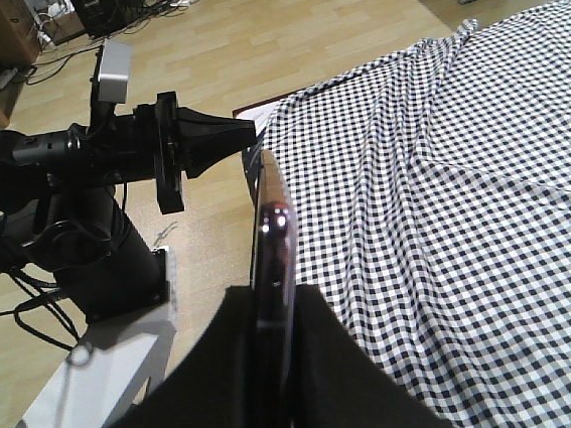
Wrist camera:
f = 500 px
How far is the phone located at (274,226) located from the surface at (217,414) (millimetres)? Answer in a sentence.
The distance of the phone located at (274,226) from the surface at (217,414) is about 44 mm.
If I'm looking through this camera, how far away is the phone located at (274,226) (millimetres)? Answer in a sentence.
The phone located at (274,226) appears at a camera distance of 105 mm.
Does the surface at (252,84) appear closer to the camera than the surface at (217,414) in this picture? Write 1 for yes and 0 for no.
0
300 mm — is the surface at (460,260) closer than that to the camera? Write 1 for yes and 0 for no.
0
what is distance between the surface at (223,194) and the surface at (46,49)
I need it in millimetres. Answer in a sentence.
In the real scene, the surface at (223,194) and the surface at (46,49) are separated by 2311 mm, point to point.
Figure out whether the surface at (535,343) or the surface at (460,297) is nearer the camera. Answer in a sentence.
Out of the surface at (460,297) and the surface at (535,343), closest to the camera is the surface at (535,343).
